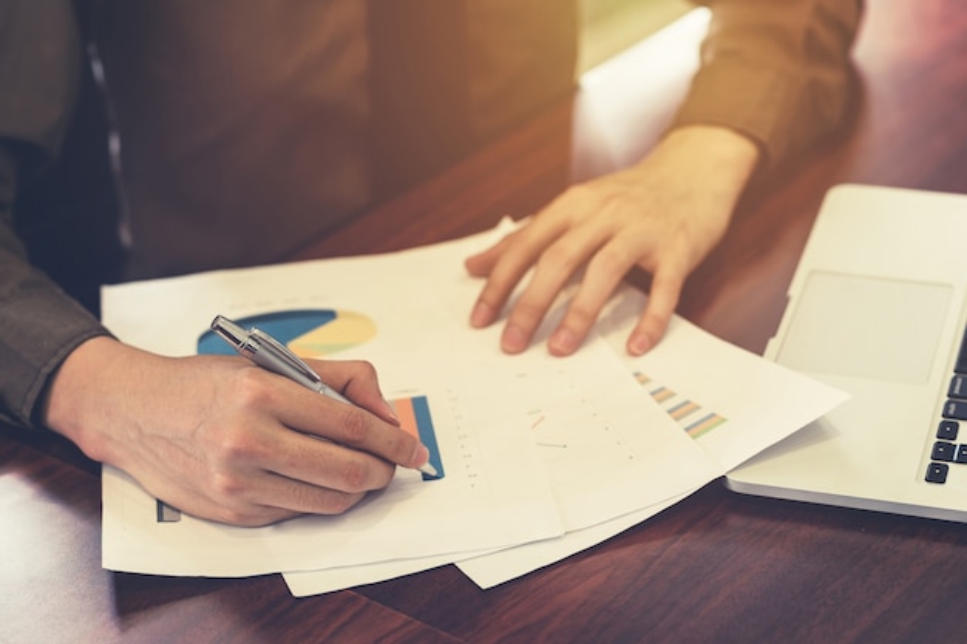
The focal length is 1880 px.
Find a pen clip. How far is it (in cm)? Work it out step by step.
Position in the image: (285, 357)
Edge pixels: (249, 331), (323, 386)
Size in the image = sqrt((323 - 249)**2 + (386 - 331)**2) = 92 px
Real size ~ 4.1 cm
Distance from the camera = focal length * real size / size in the image = 1880 * 4.1 / 92 = 83.8 cm
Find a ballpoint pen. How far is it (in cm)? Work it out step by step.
Position in the image: (280, 362)
Edge pixels: (215, 317), (437, 473)
Size in the image = sqrt((437 - 215)**2 + (473 - 317)**2) = 271 px
Real size ~ 11.8 cm
Distance from the camera = focal length * real size / size in the image = 1880 * 11.8 / 271 = 81.9 cm
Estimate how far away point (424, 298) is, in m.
0.989
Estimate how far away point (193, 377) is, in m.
0.834
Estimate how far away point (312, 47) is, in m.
1.137
